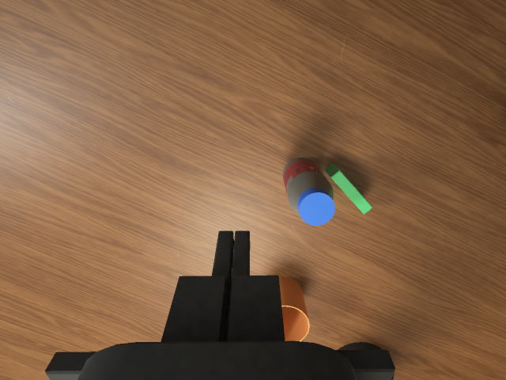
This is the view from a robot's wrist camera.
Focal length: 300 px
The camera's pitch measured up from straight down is 18 degrees.
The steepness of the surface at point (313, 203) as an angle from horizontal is 0 degrees.
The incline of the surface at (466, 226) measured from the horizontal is 0 degrees.
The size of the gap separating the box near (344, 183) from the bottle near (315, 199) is 0.7 centimeters.
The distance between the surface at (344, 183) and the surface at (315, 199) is 8.7 centimeters.
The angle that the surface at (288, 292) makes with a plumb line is 1 degree.
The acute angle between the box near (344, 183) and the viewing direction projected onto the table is 48 degrees.
